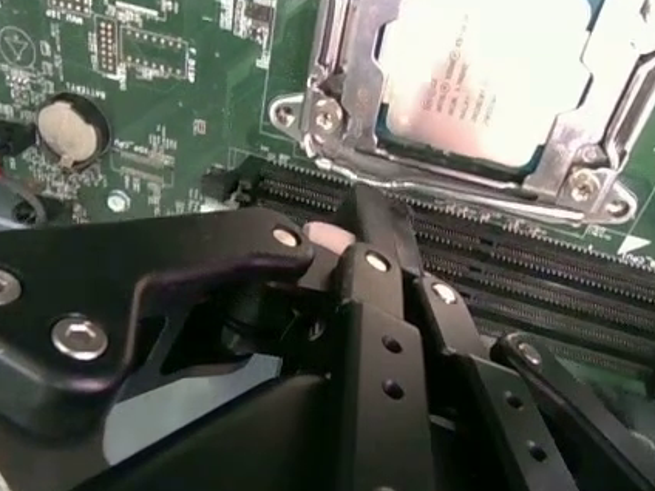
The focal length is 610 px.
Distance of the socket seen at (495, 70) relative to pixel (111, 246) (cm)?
10.1 cm.
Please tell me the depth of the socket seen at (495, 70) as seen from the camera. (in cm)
14.6 cm.
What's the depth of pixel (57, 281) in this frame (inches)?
3.0 in.
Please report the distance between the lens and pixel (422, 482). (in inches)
2.7 in.
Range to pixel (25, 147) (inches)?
7.7 in.
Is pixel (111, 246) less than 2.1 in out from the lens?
No.
